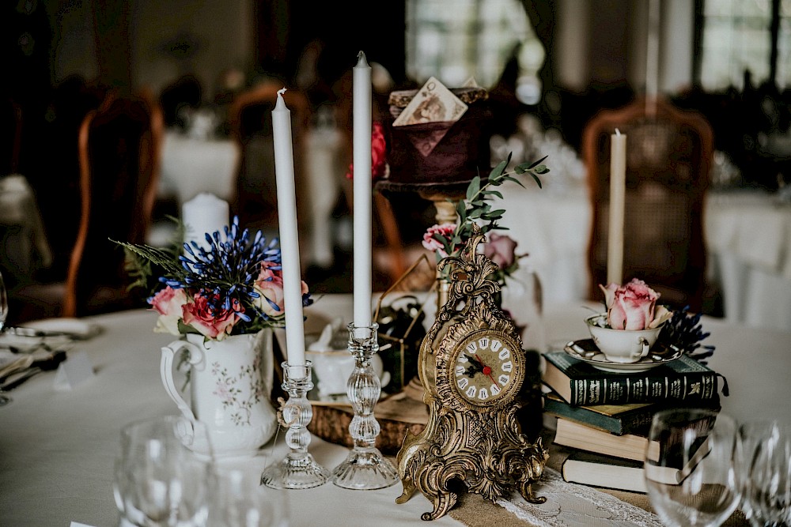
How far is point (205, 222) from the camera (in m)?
1.06
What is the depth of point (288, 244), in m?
0.76
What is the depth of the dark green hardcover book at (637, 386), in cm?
84.1
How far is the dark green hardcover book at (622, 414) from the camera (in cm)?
82.4
